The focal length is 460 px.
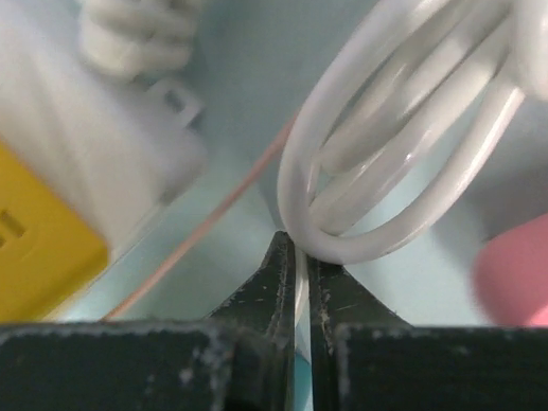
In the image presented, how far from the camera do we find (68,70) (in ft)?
0.411

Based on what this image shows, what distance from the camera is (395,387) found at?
0.032 metres

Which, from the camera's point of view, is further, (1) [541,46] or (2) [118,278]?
(2) [118,278]

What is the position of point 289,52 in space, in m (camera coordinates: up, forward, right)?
(0.046, 0.135, 0.005)

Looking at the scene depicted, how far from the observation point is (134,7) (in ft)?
0.380

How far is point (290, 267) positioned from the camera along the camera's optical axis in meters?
0.111

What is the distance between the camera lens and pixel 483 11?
0.086m

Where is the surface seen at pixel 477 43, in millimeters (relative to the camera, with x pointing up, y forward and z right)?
(33, 89, 42)

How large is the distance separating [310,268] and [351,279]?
12 millimetres

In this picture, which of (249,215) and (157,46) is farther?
(249,215)

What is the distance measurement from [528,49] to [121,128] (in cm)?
10.1

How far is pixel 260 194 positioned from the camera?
15.4 centimetres

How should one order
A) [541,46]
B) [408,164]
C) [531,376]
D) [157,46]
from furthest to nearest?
[157,46] > [408,164] > [541,46] > [531,376]

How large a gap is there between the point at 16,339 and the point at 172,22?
10.3 centimetres

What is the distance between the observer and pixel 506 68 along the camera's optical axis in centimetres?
8.8

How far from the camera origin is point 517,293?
10.0 cm

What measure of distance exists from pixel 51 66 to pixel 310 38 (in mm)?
72
